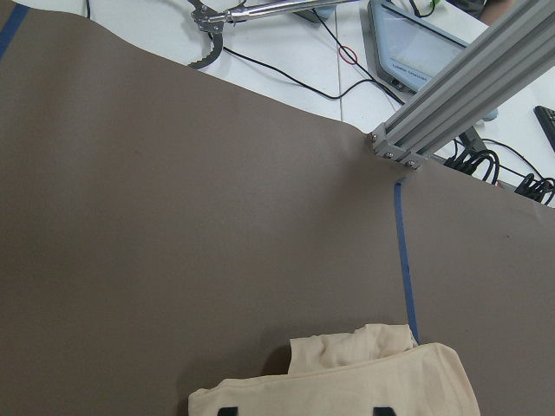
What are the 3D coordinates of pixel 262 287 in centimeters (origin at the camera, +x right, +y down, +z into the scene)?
(-1.3, 6.3, 33.0)

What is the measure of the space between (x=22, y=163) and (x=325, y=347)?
0.878 ft

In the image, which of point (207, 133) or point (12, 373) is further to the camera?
point (207, 133)

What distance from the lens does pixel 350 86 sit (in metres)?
0.695

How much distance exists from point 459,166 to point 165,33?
1.599ft

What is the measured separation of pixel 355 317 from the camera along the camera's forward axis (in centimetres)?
35.9

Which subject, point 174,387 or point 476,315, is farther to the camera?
point 476,315

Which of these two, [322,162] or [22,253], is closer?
[22,253]

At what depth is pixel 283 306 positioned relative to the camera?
1.087 ft

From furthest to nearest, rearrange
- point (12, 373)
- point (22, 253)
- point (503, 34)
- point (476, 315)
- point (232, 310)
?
point (476, 315) > point (503, 34) > point (232, 310) > point (22, 253) > point (12, 373)

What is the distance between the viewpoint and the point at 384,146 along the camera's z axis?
1.480 feet

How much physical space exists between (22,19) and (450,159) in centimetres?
58.9

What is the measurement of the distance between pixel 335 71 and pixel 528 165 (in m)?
0.482

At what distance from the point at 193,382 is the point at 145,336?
0.046 m

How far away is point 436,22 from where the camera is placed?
95.2cm

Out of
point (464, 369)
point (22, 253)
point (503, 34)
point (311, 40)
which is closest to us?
point (22, 253)

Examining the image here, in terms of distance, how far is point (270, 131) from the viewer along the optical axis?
0.412 m

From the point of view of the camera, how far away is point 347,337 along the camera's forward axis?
343 mm

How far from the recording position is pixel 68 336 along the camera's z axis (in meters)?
0.253

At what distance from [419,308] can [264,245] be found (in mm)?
172

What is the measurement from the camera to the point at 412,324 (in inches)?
15.16

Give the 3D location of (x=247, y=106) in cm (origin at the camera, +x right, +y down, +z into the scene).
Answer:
(-3.1, -10.7, 41.2)

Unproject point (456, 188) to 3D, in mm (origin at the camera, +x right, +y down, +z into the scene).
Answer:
(228, -28, 516)
